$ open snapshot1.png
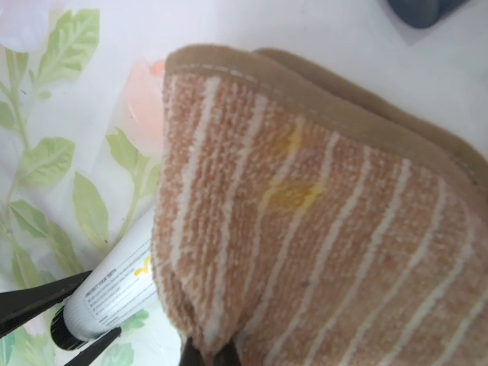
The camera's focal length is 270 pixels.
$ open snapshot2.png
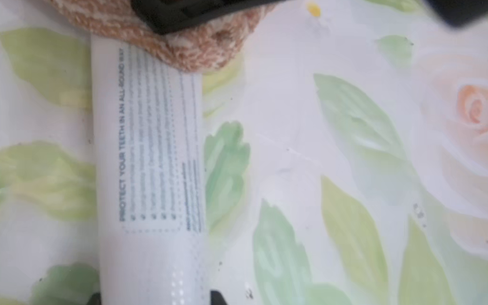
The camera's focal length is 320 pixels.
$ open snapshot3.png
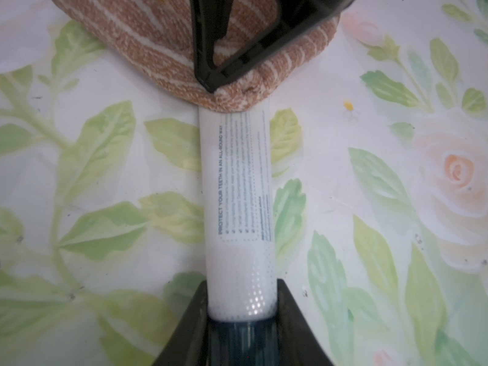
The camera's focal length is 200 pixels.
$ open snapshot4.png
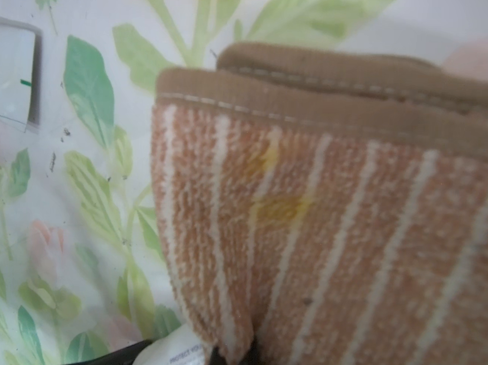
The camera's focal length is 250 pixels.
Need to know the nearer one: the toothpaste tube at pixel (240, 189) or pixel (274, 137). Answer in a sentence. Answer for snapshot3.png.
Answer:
Measured from the camera, the closer of the toothpaste tube at pixel (240, 189) and pixel (274, 137) is the toothpaste tube at pixel (240, 189).
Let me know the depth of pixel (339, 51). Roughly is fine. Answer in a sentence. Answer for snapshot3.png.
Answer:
Pixel (339, 51) sits 164 mm from the camera.
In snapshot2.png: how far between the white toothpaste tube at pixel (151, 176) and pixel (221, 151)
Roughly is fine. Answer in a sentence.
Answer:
The distance from the white toothpaste tube at pixel (151, 176) to pixel (221, 151) is 40 mm.
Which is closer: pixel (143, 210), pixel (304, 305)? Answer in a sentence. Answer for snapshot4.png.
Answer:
Comparing how far pixel (143, 210) and pixel (304, 305) are from the camera, the nearer is pixel (304, 305).
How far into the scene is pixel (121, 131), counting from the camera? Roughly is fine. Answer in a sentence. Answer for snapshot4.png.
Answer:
From the lens, pixel (121, 131) is about 125 mm away.
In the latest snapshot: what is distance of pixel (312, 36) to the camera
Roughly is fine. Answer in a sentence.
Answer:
Pixel (312, 36) is at a depth of 94 mm.
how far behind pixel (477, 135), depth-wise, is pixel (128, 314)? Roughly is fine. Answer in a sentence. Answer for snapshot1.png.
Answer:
Along the optical axis, pixel (128, 314) is offset behind pixel (477, 135) by 39 mm.
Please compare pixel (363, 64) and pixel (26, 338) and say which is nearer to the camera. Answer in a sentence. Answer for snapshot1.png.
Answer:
Out of pixel (363, 64) and pixel (26, 338), closest to the camera is pixel (363, 64).
